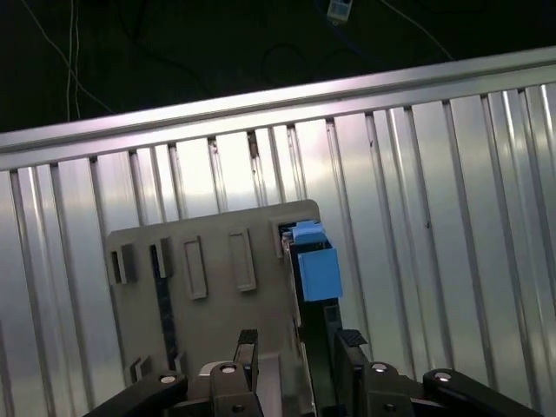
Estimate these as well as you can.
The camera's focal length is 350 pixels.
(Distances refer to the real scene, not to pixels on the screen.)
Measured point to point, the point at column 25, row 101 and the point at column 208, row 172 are 120.3 centimetres apart.
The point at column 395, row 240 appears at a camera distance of 34.2 centimetres.
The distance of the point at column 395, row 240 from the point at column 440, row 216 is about 5.0 centimetres.
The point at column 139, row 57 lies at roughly 117.2 centimetres from the camera.
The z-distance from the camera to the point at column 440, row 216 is 34.2 centimetres.
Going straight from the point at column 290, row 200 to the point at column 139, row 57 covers 109.2 centimetres.
